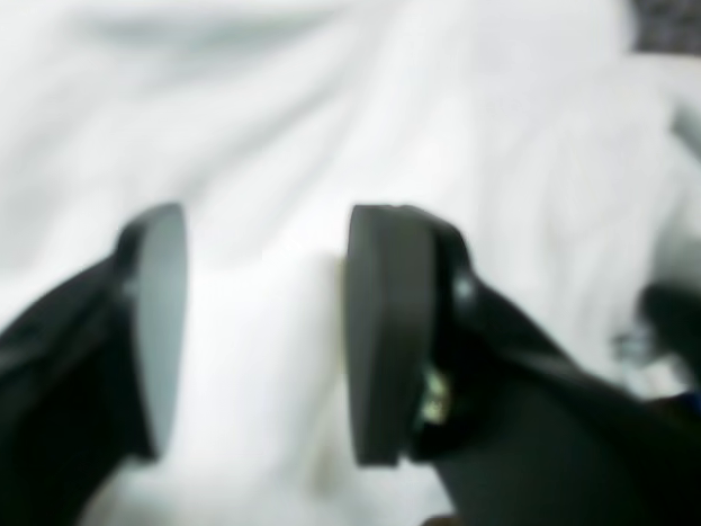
Operator: How far away does the surface at x=120, y=48 sit from the point where this was shot?
Robot: ~14.2 cm.
Operator: How far away does the surface at x=276, y=136 sit from the point where this was shot?
Robot: ~16.5 cm.
Operator: How far away does the surface at x=120, y=161 sit from the point where this was shot?
Robot: ~14.8 cm.
Operator: How far away does the surface at x=146, y=46 sit from the point where this was shot?
Robot: ~14.7 cm.
Operator: How far away does the surface at x=38, y=123 sit from the point where this was shot?
Robot: ~13.1 cm.
